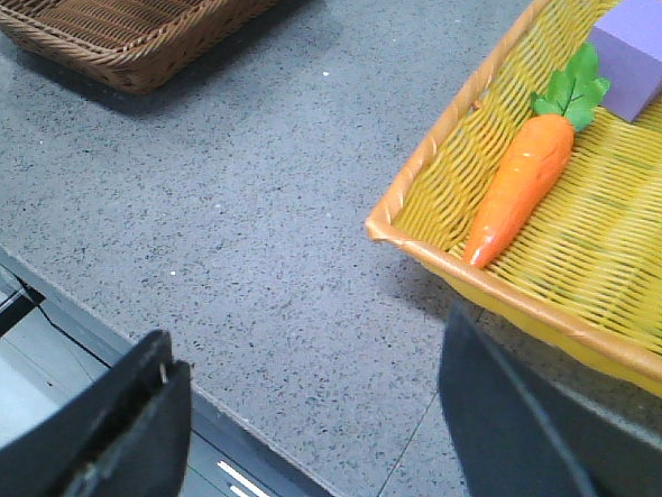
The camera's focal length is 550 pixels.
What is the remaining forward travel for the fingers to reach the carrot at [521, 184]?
roughly 24 cm
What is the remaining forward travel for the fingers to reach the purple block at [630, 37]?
roughly 31 cm
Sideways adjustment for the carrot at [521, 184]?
right: 14 cm
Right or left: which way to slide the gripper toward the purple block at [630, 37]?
right
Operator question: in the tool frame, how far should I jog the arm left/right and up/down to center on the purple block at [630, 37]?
right: 23 cm and up: 5 cm
